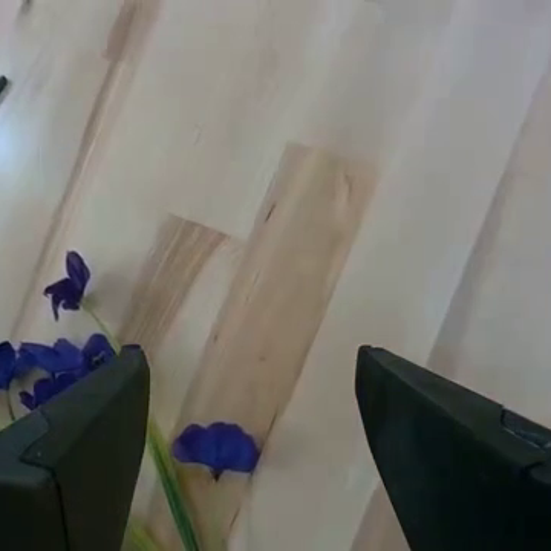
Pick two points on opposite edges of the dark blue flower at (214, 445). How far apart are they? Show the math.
Actual span ≈ 3.3 cm
Edge pixels: (184, 431), (254, 465)
Span in the image = √((254 − 184)² + (465 − 431)²) = 78 px
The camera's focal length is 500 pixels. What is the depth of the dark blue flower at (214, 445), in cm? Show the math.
Depth = focal length × actual span ÷ span in the image = 500 × 3.3 ÷ 78 = 21.2 cm
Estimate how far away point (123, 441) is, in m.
0.084
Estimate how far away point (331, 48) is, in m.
0.220
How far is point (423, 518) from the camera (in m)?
0.080
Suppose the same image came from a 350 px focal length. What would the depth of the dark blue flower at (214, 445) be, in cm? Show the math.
Depth = focal length × actual span ÷ span in the image = 350 × 3.3 ÷ 78 = 14.8 cm
